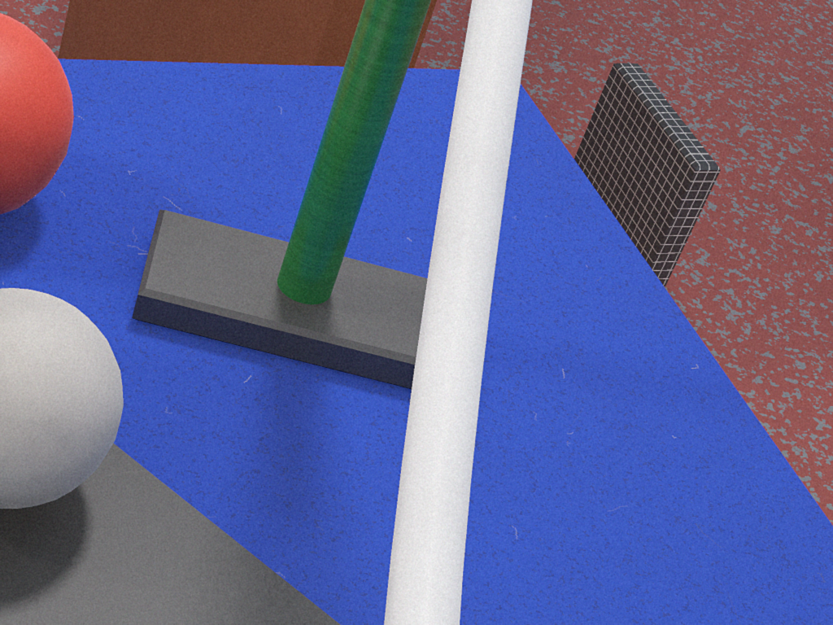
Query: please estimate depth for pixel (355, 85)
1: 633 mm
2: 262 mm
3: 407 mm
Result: 1
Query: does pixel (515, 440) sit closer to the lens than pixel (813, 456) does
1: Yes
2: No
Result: 1
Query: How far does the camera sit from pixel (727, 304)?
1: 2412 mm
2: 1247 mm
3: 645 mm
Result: 1
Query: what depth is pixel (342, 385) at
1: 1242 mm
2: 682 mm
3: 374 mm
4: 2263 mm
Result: 2
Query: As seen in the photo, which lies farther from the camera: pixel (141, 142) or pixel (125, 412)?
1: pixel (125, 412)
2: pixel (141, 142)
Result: 2
